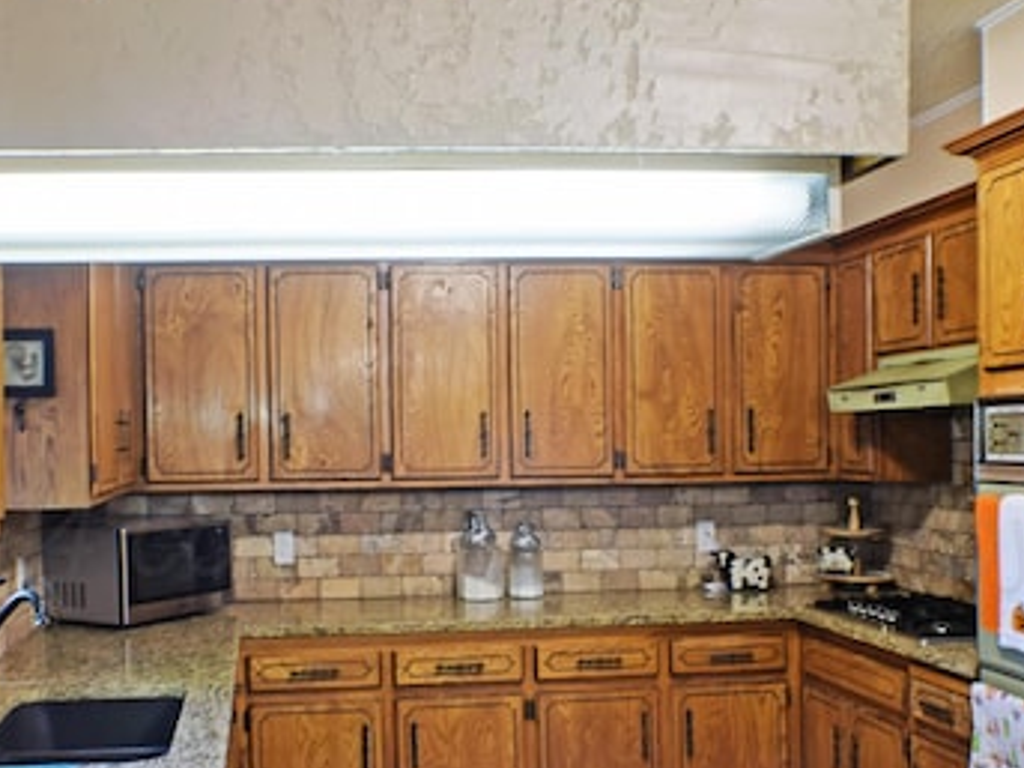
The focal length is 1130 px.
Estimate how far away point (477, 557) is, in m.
4.234
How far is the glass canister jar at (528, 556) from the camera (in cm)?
427.3
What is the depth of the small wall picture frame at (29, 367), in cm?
320.9
